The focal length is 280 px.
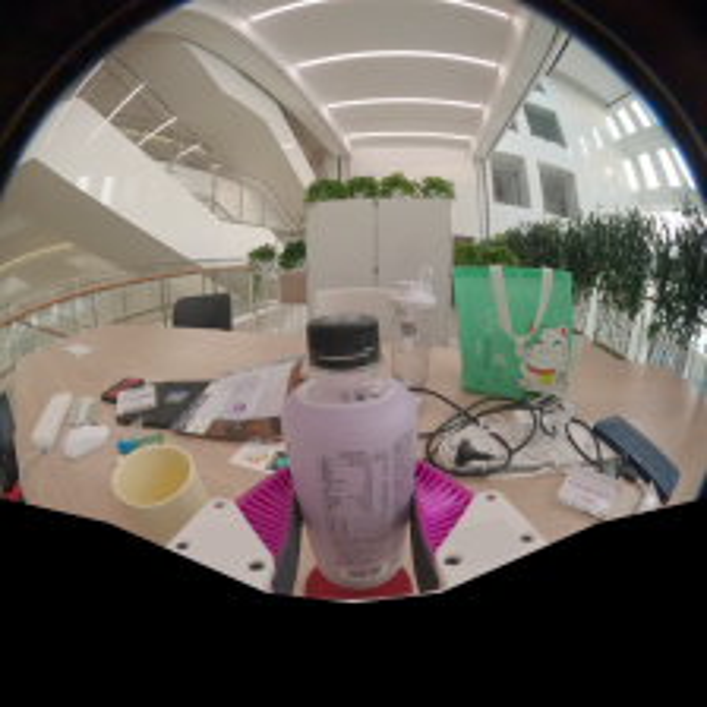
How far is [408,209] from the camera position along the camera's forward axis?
2511 mm

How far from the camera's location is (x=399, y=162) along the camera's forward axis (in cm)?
602.4

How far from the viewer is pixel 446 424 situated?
40.1cm

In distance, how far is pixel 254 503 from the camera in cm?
9.4

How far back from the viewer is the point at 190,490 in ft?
0.57

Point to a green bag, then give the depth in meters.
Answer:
(509,326), 0.455 meters

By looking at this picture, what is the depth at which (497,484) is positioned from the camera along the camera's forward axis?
0.891ft

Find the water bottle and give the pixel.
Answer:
(345, 427)

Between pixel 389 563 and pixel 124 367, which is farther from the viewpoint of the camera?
pixel 124 367

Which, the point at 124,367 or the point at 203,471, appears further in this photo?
the point at 124,367

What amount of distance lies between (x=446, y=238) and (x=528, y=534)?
286.4 cm

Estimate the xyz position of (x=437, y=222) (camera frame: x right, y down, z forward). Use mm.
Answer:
(828, -1309, 2487)

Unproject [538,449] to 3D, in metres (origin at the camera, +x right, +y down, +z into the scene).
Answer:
(0.267, 0.143, 0.318)

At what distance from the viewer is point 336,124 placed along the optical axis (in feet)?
15.93

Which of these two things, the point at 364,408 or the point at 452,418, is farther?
the point at 452,418

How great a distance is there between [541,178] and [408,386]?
713.6 cm

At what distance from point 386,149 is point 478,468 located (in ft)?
26.27

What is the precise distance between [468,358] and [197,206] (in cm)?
463.8

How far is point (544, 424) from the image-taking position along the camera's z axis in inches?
14.37
